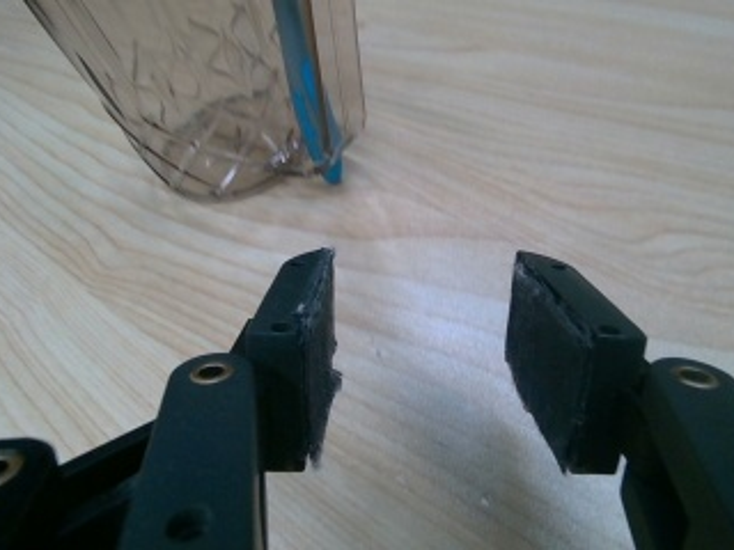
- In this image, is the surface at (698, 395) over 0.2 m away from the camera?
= no
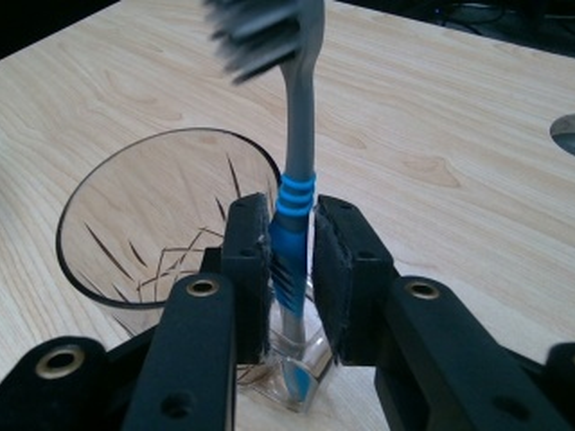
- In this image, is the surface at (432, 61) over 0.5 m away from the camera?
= no
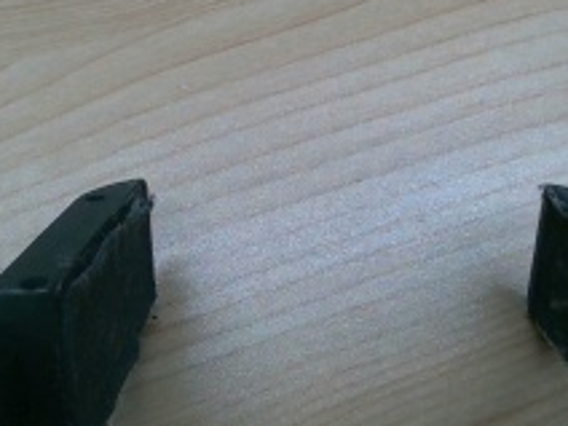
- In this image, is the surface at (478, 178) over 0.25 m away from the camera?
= no
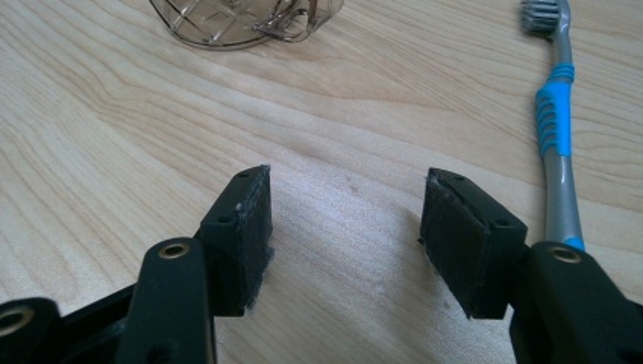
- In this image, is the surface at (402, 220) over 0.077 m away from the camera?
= yes
